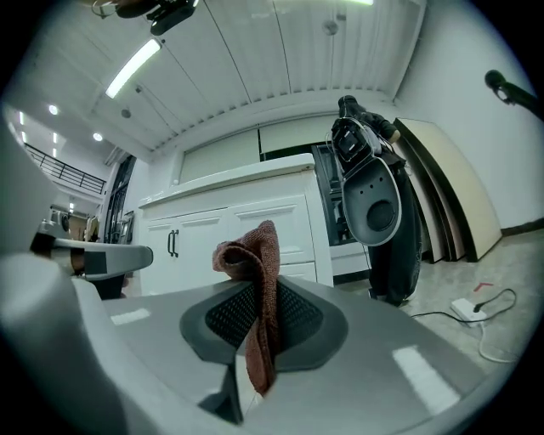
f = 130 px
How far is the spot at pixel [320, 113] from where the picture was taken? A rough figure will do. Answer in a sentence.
From where the picture was taken, the spot at pixel [320, 113] is about 1.9 m away.
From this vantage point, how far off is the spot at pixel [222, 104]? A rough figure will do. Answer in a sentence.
From where the picture was taken, the spot at pixel [222, 104] is about 1.9 m away.
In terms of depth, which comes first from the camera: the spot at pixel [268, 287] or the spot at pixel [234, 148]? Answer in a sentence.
Of the two, the spot at pixel [268, 287] and the spot at pixel [234, 148], the one nearest the camera is the spot at pixel [268, 287].
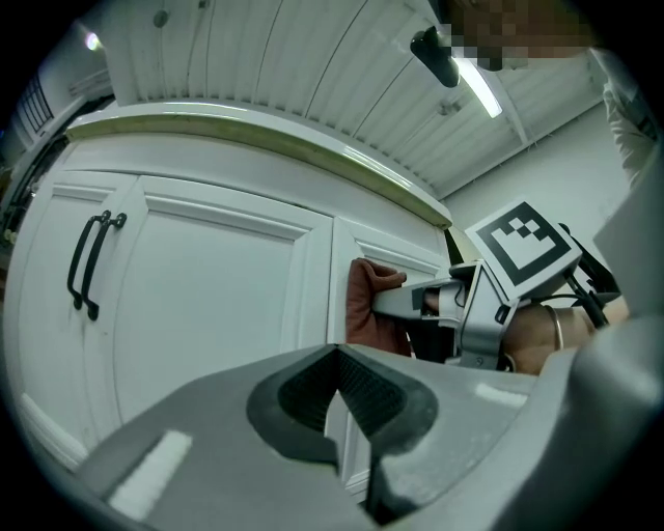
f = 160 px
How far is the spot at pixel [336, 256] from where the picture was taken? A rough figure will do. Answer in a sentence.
From where the picture was taken, the spot at pixel [336, 256] is about 0.2 m away.
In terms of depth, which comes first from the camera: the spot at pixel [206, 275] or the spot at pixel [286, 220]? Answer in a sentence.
Of the two, the spot at pixel [206, 275] and the spot at pixel [286, 220], the one nearest the camera is the spot at pixel [206, 275].
